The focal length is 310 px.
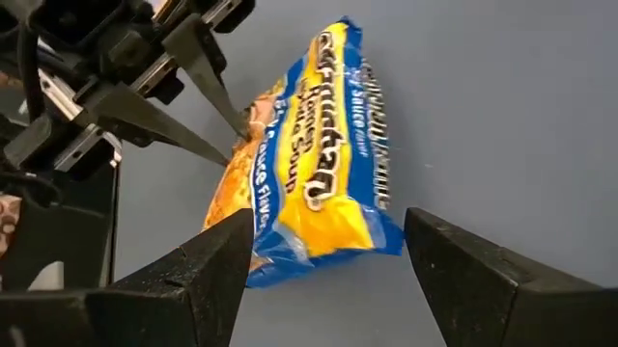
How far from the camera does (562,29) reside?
5.18 inches

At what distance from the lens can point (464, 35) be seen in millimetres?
159

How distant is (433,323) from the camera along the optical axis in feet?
0.41

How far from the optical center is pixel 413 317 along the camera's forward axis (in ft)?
0.43

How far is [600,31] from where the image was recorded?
0.12m

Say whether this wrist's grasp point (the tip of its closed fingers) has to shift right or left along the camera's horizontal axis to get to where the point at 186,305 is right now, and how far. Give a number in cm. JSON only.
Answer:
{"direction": "left", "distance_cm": 3.3}

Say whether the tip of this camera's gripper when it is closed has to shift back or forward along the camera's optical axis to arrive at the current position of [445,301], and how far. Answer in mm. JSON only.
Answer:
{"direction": "back", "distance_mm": 25}

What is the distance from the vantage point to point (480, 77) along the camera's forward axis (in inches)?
5.78

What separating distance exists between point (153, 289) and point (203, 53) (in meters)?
0.18

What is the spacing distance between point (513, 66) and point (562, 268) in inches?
3.42

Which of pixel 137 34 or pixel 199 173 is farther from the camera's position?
pixel 199 173

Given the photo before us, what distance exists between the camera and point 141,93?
0.20m

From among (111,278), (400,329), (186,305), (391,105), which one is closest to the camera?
(186,305)

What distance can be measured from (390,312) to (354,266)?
2.7 cm

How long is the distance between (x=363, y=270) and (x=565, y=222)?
0.08 meters

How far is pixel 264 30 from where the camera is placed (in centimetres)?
29.3

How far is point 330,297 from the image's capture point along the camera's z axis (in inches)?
6.21

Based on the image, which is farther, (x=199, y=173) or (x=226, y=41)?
(x=226, y=41)

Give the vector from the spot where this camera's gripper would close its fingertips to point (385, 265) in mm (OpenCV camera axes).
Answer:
(26, 24, 36)

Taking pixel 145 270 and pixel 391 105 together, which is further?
pixel 391 105

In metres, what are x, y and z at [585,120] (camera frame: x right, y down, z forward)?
(0.104, -0.020, 0.116)

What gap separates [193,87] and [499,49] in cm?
30.0

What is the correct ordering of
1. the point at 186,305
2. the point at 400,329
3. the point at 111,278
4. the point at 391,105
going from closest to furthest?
the point at 186,305
the point at 400,329
the point at 391,105
the point at 111,278

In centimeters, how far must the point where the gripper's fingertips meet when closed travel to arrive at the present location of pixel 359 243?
1.1

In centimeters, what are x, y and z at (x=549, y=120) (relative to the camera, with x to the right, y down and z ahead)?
(9.6, -2.1, 12.3)

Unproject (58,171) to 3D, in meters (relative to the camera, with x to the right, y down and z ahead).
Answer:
(-0.153, -0.001, 0.192)

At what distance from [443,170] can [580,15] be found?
0.271ft
